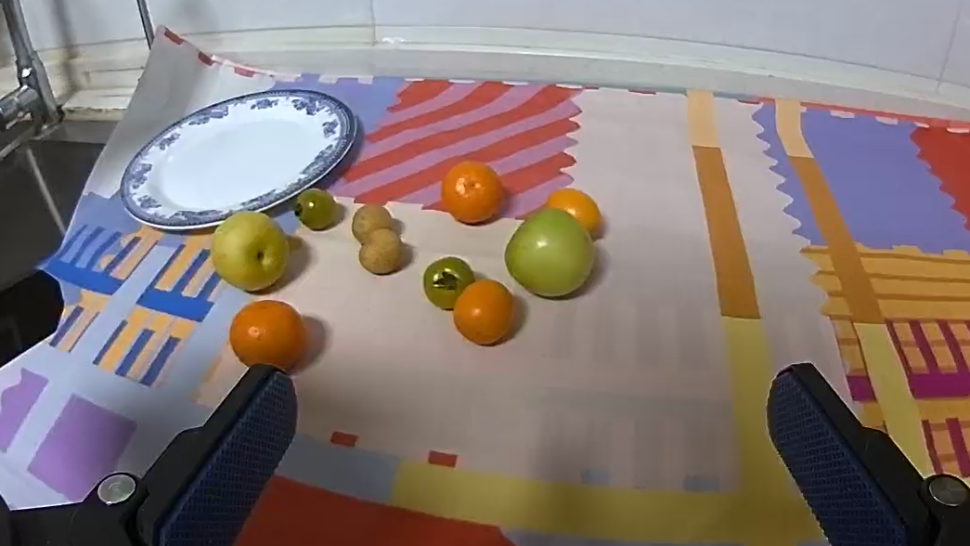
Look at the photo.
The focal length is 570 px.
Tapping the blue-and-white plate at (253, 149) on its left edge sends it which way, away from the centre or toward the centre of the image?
Toward the centre
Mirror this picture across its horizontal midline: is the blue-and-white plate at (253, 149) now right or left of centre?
Left
